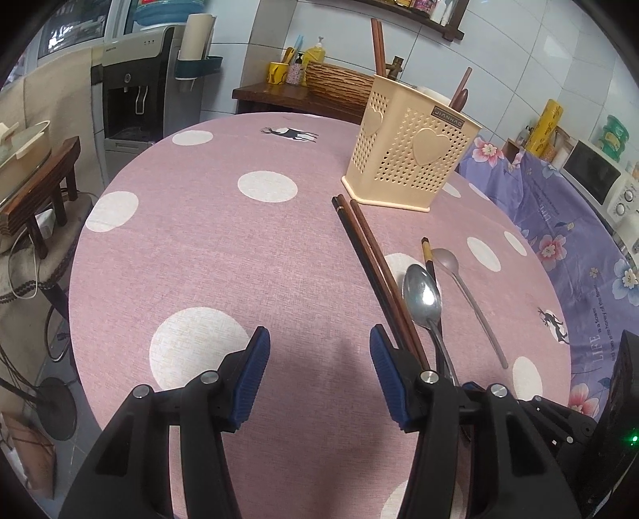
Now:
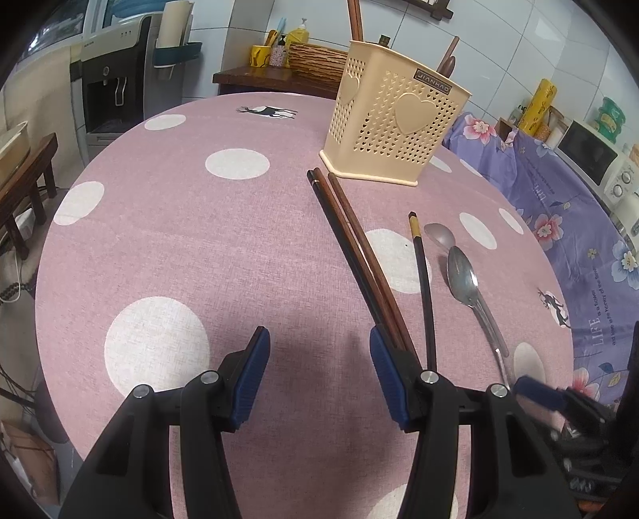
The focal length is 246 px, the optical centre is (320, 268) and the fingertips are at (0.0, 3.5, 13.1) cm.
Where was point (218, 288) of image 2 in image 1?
[260, 302]
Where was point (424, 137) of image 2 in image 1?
[437, 168]
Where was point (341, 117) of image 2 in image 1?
[364, 148]
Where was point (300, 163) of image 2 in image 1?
[325, 189]
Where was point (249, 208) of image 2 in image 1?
[283, 231]
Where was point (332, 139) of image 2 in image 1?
[354, 168]
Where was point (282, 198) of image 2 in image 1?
[311, 223]
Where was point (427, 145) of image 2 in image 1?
[440, 175]
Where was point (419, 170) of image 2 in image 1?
[432, 197]
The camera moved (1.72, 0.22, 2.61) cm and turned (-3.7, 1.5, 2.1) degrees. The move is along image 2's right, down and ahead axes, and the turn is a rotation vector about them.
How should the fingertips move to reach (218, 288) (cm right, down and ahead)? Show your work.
Match in image 1: (260, 302)
Lens distortion: too large to triangulate
Depth ≈ 14.6 cm
Right of the camera ≈ -6.4 cm
Down from the camera ≈ 1.3 cm
From the fingertips = (right, down, depth) - fingertips = (-6.4, 1.3, 14.6) - (0.0, 3.5, 13.1) = (-6.4, -2.2, 1.5) cm
Would the fingertips close on that exact spot? no
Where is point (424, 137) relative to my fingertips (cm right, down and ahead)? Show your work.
Match in image 1: (437, 168)
Lens distortion: too large to triangulate
Depth ≈ 24.2 cm
Right of the camera ≈ 12.3 cm
Down from the camera ≈ -15.5 cm
From the fingertips = (right, down, depth) - fingertips = (12.3, -15.5, 24.2) - (0.0, 3.5, 13.1) = (12.3, -19.0, 11.1) cm
Would the fingertips close on that exact spot? no
